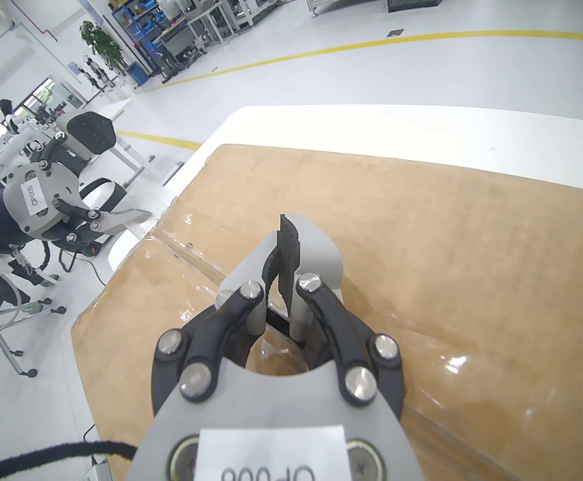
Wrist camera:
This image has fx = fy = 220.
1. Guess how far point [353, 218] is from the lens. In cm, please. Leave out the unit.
12.3
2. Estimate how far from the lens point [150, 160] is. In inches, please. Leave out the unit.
94.7
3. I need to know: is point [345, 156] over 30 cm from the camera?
No
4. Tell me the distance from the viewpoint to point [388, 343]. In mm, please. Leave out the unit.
67
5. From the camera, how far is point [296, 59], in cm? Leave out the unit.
218.4
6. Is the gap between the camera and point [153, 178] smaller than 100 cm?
No
